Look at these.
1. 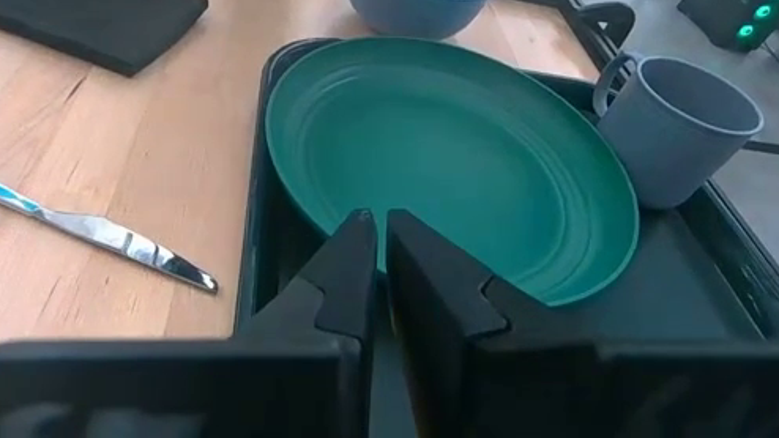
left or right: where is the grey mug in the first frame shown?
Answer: right
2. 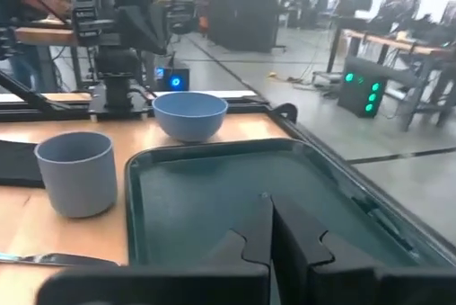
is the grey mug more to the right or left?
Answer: left
